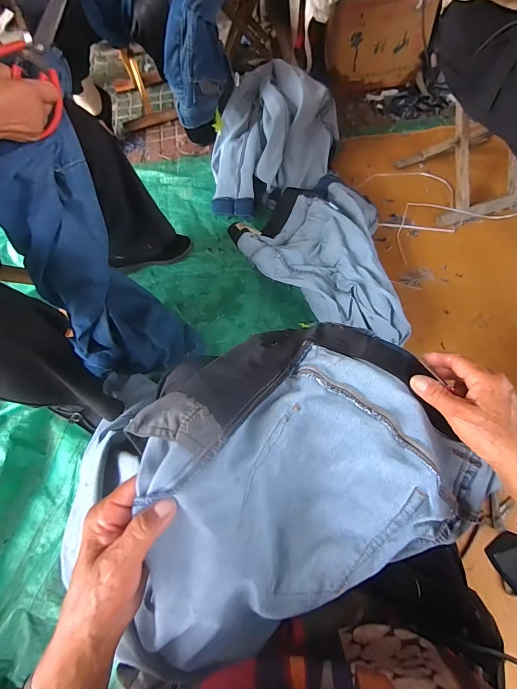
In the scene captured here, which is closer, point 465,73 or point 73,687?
point 73,687

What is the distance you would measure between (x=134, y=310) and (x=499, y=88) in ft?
2.594

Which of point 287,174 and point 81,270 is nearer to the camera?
point 81,270

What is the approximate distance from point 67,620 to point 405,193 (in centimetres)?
109.9

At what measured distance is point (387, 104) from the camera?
1144 millimetres

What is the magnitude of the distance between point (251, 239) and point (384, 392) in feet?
1.834

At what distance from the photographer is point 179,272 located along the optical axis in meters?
0.936

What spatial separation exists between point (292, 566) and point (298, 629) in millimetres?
59

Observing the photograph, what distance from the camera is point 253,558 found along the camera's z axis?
0.966 ft

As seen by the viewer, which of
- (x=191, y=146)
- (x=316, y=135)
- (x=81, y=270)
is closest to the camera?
(x=81, y=270)

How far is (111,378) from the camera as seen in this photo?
739mm

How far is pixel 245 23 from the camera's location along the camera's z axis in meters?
1.146

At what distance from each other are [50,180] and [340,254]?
55.2 centimetres

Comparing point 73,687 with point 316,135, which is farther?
point 316,135

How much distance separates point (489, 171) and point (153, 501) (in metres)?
1.177

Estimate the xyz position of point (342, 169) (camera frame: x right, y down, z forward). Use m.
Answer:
(0.249, -0.518, 1.024)

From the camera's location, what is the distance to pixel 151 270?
3.090 feet

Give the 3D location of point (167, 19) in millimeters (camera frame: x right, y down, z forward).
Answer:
(-192, -689, 744)

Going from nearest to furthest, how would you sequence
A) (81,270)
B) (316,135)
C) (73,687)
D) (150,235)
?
(73,687) < (81,270) < (150,235) < (316,135)

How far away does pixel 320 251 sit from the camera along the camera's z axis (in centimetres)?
81.9

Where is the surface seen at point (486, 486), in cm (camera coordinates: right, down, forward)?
(21.5, 13.4, 33.0)

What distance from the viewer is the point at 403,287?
852mm

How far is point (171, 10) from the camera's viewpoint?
72.9 centimetres
